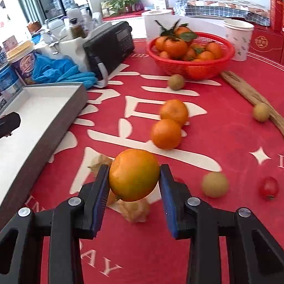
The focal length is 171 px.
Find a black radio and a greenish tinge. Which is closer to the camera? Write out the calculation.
Black radio: pixel (109, 49), depth ≈ 33.8 cm
Greenish tinge: pixel (133, 175), depth ≈ 9.9 cm
Depths: 9.9 < 33.8
Answer: greenish tinge
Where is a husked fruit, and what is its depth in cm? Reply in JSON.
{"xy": [136, 209], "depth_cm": 13.8}
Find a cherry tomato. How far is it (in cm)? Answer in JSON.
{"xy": [268, 188], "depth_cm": 12.3}
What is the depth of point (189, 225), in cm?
6.4
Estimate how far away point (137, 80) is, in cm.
32.4
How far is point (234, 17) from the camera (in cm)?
102.3
